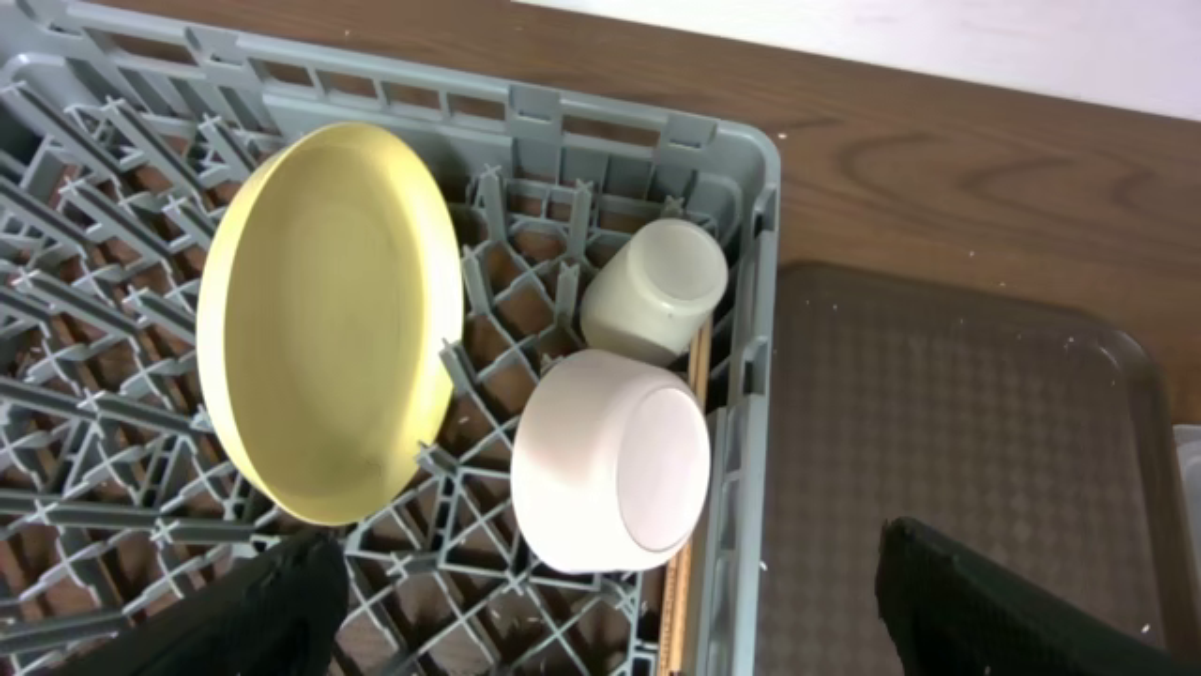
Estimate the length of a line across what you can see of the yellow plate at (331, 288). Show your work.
Real size ≈ 17.2 cm
Endpoints: (330, 126), (330, 524)
Apparent size = 524 − 126 = 398 px
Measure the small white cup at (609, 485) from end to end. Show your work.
Real size ≈ 10.5 cm
Endpoints: (609, 353), (609, 569)
Apparent size = 569 − 353 = 216 px
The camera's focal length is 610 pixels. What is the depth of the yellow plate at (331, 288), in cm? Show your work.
Distance from the camera = focal length × real size / apparent size = 610 × 17.2 / 398 = 26.4 cm
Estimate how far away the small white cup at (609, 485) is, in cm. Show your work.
Distance from the camera = focal length × real size / apparent size = 610 × 10.5 / 216 = 29.7 cm
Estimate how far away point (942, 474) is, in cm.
40.8
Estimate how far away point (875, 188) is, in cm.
47.8
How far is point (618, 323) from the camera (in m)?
0.345
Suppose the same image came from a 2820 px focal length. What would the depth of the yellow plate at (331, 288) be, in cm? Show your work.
Distance from the camera = focal length × real size / apparent size = 2820 × 17.2 / 398 = 121.9 cm
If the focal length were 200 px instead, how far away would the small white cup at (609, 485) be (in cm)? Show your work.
Distance from the camera = focal length × real size / apparent size = 200 × 10.5 / 216 = 9.7 cm
